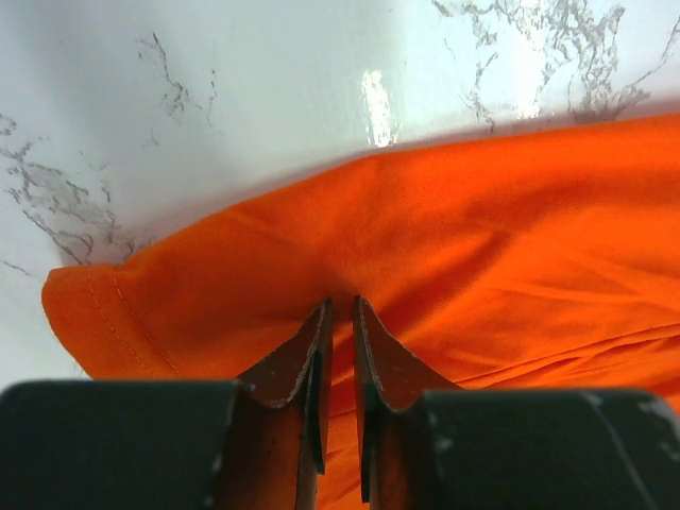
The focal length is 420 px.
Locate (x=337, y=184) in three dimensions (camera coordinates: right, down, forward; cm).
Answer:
(-0.3, -2.2, 12.9)

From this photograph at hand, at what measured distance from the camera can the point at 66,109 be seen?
102 millimetres

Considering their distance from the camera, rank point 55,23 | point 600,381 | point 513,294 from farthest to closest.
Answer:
point 600,381 → point 513,294 → point 55,23

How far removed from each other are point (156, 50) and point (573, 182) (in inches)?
5.57

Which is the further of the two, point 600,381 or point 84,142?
point 600,381

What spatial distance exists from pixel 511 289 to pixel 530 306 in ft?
0.049

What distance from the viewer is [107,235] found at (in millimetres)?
119

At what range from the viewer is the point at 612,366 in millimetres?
210

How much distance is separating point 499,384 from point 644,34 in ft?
0.475

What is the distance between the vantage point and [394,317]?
0.156m

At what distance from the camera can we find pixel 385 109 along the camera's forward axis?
125 millimetres

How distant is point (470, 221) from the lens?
148 mm

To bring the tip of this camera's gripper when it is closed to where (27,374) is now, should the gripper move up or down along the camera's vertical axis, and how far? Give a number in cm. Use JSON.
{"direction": "down", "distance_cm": 1.9}

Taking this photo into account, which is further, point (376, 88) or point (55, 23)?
point (376, 88)

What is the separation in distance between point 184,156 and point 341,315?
0.243ft

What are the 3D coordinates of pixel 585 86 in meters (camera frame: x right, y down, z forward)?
(0.082, -0.058, 0.141)

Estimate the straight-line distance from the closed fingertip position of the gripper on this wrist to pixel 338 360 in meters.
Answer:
0.022

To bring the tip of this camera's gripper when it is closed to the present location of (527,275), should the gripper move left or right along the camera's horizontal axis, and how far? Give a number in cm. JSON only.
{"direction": "right", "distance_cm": 7.3}

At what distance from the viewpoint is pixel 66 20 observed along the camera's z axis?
0.094 metres

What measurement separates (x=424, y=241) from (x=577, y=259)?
7.0cm

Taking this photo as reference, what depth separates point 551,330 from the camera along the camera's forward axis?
0.587ft

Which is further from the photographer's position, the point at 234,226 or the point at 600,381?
the point at 600,381

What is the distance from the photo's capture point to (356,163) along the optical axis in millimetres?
129

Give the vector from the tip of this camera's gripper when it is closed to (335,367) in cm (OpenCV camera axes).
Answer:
(-0.2, 2.3, 0.8)

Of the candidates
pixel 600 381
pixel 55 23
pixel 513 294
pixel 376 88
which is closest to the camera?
pixel 55 23

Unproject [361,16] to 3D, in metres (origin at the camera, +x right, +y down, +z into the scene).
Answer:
(0.004, -0.065, 0.111)

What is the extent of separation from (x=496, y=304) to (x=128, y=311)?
0.133 metres
